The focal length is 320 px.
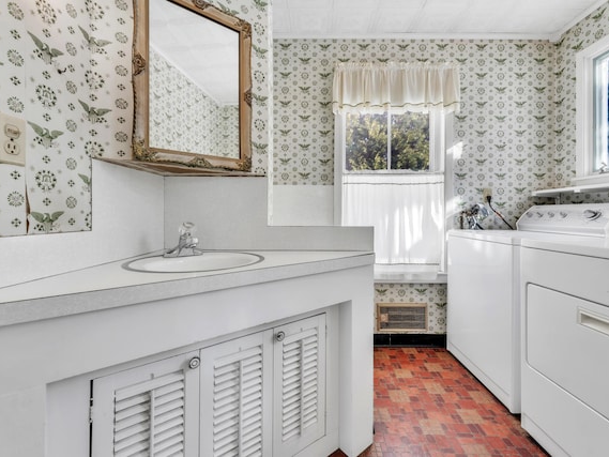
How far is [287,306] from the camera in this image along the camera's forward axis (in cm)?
121

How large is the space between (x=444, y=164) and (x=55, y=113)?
254 cm

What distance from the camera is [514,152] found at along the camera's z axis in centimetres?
267

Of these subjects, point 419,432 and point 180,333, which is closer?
point 180,333

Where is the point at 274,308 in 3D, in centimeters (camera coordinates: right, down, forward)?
(-11, 29, 117)

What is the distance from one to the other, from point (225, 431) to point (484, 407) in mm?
1529

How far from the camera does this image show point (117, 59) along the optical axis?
140 cm

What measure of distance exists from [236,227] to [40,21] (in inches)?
40.6

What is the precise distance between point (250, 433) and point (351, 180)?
6.49 feet

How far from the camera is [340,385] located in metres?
1.46

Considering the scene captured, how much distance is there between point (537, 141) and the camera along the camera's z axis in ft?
8.74

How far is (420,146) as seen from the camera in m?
2.72

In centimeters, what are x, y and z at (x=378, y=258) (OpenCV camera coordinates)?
(62, 25, 268)

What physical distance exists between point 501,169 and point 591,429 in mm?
2011

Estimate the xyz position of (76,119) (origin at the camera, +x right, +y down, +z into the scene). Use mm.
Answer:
(-845, -406, 1235)

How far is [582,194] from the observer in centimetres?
237

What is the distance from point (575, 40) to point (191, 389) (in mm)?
3448

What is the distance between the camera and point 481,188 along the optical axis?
2682 mm

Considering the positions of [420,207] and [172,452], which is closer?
[172,452]

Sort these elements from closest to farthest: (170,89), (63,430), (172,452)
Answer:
(63,430) → (172,452) → (170,89)

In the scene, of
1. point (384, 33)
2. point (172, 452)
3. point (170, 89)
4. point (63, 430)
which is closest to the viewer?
point (63, 430)

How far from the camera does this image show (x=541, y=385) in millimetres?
1506

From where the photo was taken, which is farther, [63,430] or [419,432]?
[419,432]
